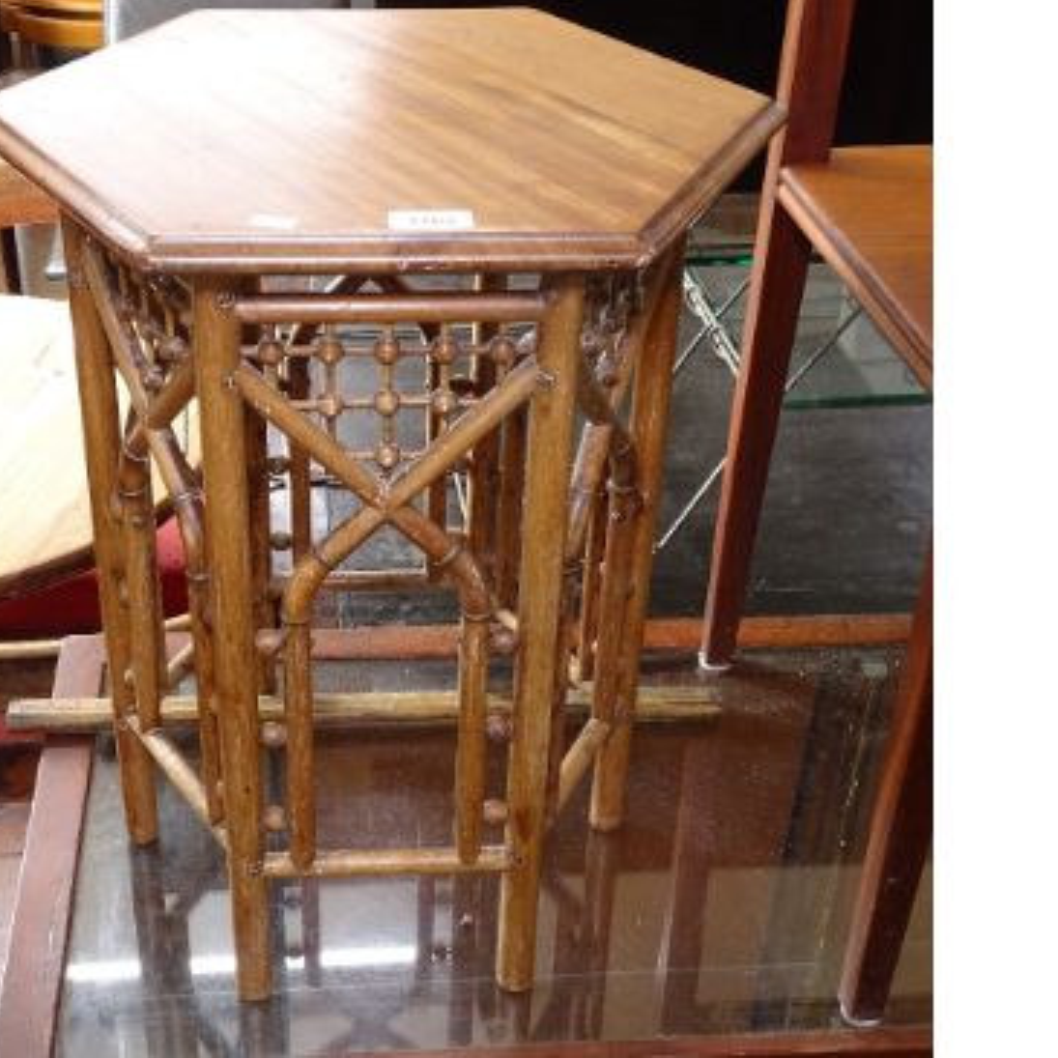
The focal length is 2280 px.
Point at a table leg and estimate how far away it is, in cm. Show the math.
Location: (233, 624)
Edges: (210, 282), (256, 995)
Apparent size = sqrt((256 - 210)^2 + (995 - 282)^2) = 714 px
Real size ≈ 47.9 cm
Distance = focal length * real size / apparent size = 2280 * 47.9 / 714 = 153.0 cm
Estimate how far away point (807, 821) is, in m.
1.916
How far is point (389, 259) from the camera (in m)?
1.377
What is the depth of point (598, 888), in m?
1.844
